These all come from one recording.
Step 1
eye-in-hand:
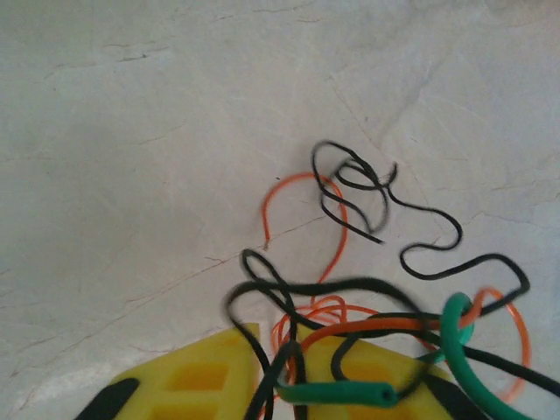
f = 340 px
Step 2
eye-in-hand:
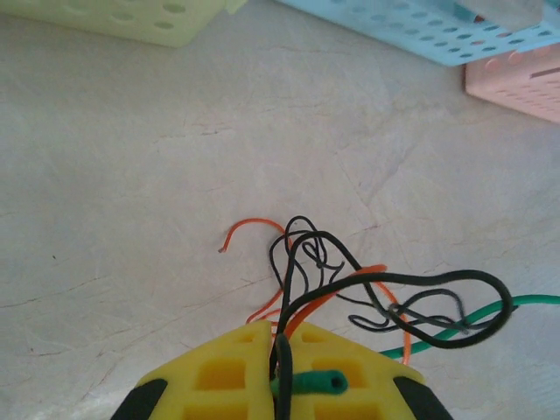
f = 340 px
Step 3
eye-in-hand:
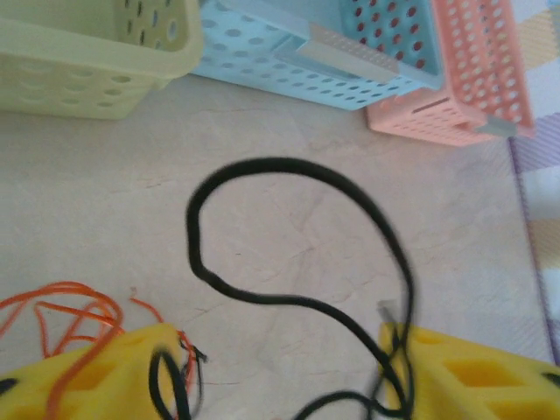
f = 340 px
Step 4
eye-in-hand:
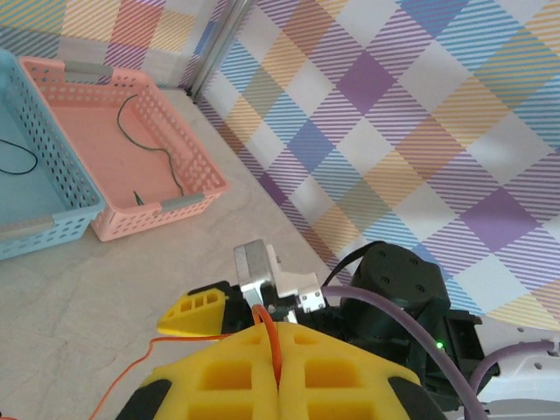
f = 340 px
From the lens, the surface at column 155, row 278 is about 0.486 meters away.
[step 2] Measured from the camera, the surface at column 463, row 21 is 0.186 meters away.
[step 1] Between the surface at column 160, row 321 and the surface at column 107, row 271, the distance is 0.028 meters.
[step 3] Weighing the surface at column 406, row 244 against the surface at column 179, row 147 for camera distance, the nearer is the surface at column 179, row 147.
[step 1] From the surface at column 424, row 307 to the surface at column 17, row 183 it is 0.203 meters.
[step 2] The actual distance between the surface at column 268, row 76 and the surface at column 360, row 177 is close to 0.085 meters.
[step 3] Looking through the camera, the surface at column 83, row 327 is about 0.166 meters away.
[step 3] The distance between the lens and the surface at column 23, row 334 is 0.151 meters.
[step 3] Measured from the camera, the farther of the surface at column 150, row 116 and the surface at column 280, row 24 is the surface at column 150, row 116.
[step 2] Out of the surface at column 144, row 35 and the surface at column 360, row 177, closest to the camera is the surface at column 144, row 35.
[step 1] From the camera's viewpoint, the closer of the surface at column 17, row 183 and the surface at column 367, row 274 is the surface at column 17, row 183.
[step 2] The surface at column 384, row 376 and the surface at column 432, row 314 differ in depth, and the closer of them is the surface at column 384, row 376.
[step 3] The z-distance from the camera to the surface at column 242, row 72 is 0.220 meters.
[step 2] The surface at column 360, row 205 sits 0.220 meters from the camera.
